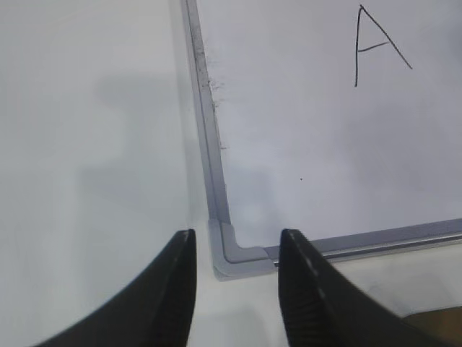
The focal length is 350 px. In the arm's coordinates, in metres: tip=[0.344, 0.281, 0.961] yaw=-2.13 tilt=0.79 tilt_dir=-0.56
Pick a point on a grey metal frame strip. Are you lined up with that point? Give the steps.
Grey metal frame strip: pixel (234, 262)
Spot straight below the gripper: (233, 299)
Error right in the image: about 0.001 m
Error up in the image: about 0.027 m
Image right, in the arm's axes = (cos(yaw), sin(yaw)) = (cos(-2.13), sin(-2.13)) = (-0.531, -0.848)
Image up, in the arm's axes = (-sin(yaw), cos(yaw)) = (0.848, -0.531)
Move = error right * image right + error up * image up = 0.001 * (-0.531, -0.848) + 0.027 * (0.848, -0.531) = (0.022, -0.015) m
Target = tip + move = (0.344, 0.281) + (0.022, -0.015) = (0.366, 0.266) m
Distance to move = sqrt(0.022^2 + (-0.015)^2) = 0.027 m
Lined up (within 0.02 m)? 0.027 >= 0.02, so no
